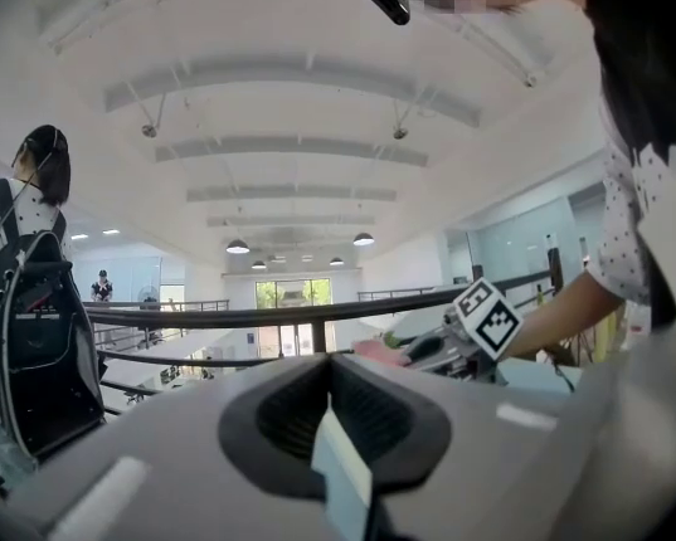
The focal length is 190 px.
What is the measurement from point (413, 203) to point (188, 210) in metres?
6.291

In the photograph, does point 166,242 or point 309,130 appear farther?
point 166,242

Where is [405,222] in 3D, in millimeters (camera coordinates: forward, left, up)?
(5259, -1978, 1391)

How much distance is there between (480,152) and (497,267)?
3052mm

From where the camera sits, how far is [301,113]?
247.7 centimetres

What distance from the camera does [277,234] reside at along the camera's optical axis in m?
6.394

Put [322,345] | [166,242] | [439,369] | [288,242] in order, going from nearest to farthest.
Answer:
[439,369]
[322,345]
[166,242]
[288,242]

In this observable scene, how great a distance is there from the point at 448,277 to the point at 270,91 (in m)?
5.104

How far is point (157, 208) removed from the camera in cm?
301.5

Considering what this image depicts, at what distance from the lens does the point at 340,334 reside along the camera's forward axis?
731.8 centimetres

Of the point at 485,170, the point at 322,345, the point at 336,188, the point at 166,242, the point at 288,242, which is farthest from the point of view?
the point at 288,242

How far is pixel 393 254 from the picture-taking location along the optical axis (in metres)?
5.962

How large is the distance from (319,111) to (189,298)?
579.1 centimetres

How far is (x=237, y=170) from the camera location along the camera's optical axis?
3568 mm

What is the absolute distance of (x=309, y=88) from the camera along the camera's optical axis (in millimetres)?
2006

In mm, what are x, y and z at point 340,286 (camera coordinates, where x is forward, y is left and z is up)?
(6694, -93, -559)

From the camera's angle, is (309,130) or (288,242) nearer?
(309,130)

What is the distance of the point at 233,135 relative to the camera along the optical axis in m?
2.646

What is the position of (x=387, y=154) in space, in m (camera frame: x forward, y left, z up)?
(3.573, -1.067, 2.455)

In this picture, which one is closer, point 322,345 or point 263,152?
point 322,345

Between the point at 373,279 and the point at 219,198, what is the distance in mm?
5543

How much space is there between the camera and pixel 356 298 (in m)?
6.688

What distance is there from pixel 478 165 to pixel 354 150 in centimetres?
253.1
